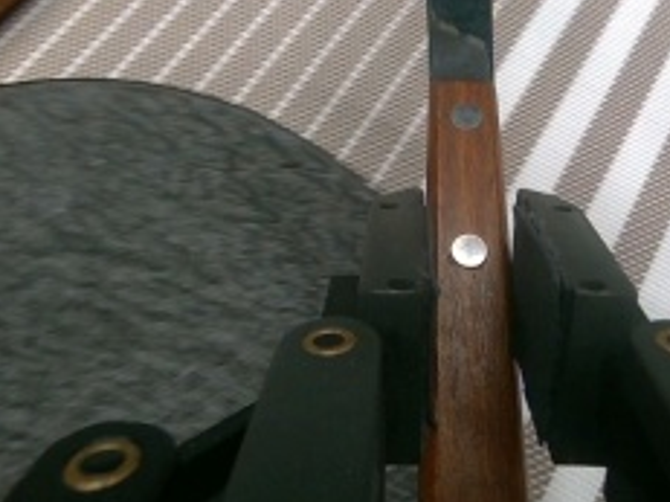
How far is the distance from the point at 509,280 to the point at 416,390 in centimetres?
2.5

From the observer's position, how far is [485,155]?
4.14 inches

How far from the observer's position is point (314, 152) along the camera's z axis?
0.16 m

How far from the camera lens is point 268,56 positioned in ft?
0.66

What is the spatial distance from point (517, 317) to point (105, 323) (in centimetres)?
11.1

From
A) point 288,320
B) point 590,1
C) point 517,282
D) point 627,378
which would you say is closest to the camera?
point 627,378

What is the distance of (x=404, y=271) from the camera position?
0.269 feet

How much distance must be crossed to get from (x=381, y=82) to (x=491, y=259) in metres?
0.11

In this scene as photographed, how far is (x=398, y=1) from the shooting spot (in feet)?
0.68

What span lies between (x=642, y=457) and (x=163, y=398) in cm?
11.8

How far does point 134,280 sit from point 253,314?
32 millimetres

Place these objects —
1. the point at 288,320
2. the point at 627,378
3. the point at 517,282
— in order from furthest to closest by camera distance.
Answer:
the point at 288,320 → the point at 517,282 → the point at 627,378

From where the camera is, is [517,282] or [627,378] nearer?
[627,378]

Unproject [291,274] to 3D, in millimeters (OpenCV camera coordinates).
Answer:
(-10, 6, 160)

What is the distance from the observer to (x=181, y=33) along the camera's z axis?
20.8 cm

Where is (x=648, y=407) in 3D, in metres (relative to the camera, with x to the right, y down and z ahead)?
(0.032, 0.016, 0.062)

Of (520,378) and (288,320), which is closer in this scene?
(520,378)

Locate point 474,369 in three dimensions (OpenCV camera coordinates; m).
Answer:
(0.020, 0.017, 0.087)

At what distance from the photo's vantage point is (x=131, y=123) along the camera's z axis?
0.17 meters

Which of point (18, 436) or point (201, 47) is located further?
point (201, 47)

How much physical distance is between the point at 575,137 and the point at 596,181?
0.61 inches

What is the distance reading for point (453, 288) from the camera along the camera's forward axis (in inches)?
3.67

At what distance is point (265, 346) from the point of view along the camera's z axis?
0.514 ft
